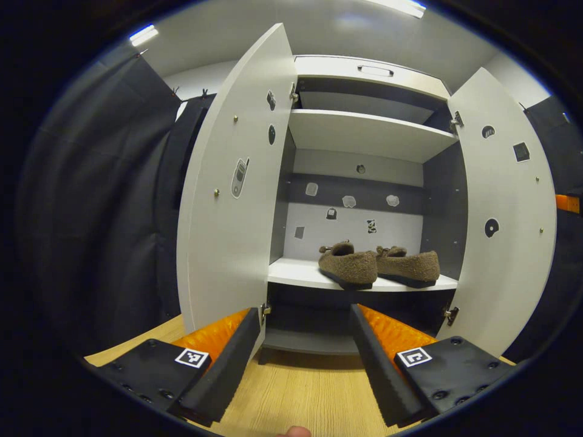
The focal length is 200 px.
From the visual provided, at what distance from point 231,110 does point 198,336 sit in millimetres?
243

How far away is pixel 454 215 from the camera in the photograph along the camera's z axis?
16.75 inches

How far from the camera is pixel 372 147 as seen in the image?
0.58 m

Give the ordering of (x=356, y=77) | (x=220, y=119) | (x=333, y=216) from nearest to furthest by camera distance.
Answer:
(x=220, y=119) < (x=356, y=77) < (x=333, y=216)

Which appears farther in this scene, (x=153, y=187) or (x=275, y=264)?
(x=153, y=187)

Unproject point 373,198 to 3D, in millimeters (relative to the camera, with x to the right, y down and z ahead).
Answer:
(289, -81, 645)

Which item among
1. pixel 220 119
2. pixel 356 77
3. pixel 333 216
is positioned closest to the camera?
pixel 220 119

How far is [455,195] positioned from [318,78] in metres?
0.57

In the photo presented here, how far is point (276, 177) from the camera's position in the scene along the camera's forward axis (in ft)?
1.31

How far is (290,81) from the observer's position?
1.261 feet

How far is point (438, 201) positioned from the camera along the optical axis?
0.52 meters

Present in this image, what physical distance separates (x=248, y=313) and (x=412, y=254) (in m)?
0.69

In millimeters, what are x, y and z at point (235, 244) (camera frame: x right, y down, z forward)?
(-77, 40, 255)

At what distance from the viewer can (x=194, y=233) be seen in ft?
0.54

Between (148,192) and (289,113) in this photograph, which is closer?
(289,113)

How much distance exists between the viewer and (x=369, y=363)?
0.244 ft

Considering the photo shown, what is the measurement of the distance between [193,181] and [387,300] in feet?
2.51

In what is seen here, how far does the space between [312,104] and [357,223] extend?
513mm

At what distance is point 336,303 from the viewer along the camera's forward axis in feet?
2.15

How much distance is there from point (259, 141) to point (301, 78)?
38.3 cm

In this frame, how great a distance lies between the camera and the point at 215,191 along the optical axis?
0.633 feet

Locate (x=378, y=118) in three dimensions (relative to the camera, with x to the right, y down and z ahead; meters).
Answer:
(0.225, -0.304, 0.417)
